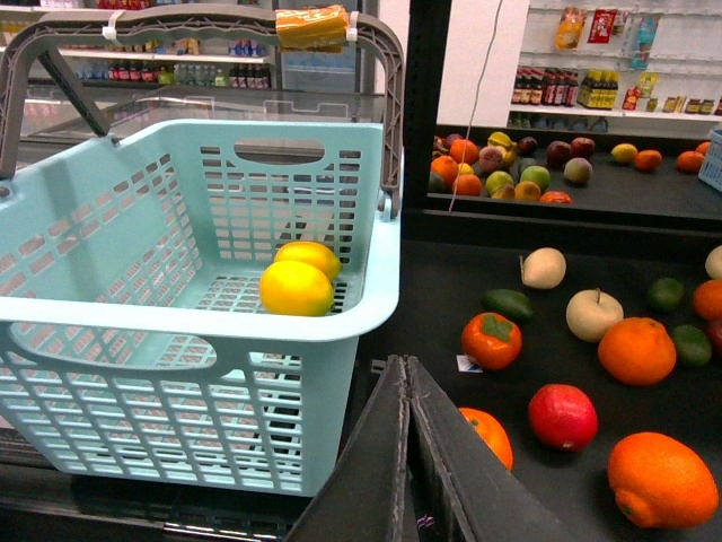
The light blue basket near column 134, row 259: more than 29 cm from the lens or not? Write 1 for yes and 0 for no.
1
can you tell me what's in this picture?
a light blue shopping basket with two yellow fruits in it sits beside assorted fruit on a dark surface, with shelves of drinks and snacks behind.
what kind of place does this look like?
it looks like a grocery store or a mock-up of one.
How far does the light blue basket near column 134, row 259 sit from the spot at column 301, row 341?
Just about 32.6 cm.
How far away does the spot at column 140, row 349 sit from the point where this was shot?
Estimated at 44.1 cm.
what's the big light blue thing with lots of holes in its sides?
a plastic shopping basket
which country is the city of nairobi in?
nairobi is in kenya.
So how far away from us is the spot at column 244, row 280 in this picture?
Maybe 57.1 cm.
